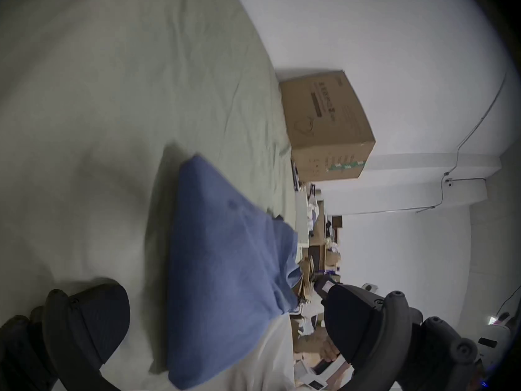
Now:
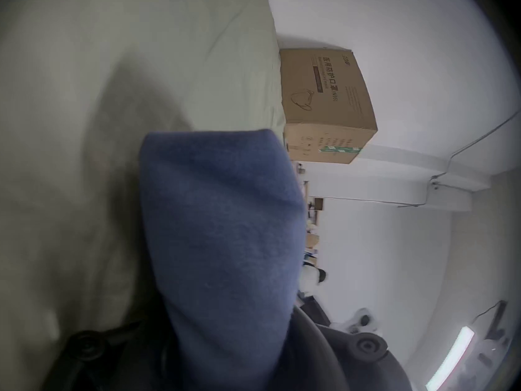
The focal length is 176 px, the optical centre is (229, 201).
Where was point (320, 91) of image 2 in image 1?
[319, 115]
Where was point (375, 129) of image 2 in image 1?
[373, 141]
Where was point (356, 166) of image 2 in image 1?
[366, 179]
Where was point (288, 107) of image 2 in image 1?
[292, 135]
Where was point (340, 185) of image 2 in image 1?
[357, 201]
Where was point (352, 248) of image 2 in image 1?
[376, 261]
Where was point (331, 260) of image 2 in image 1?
[357, 276]
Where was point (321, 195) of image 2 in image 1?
[339, 213]
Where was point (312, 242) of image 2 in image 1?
[334, 260]
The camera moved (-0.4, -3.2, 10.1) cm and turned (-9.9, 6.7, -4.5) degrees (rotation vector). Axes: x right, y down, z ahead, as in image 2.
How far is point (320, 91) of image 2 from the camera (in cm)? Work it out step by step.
Match in image 1: (319, 115)
Lens distortion: too large to triangulate
Estimated depth ≈ 71.9 cm
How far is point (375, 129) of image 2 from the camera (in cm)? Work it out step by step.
Match in image 1: (373, 141)
Lens distortion: too large to triangulate
Estimated depth ≈ 61.0 cm
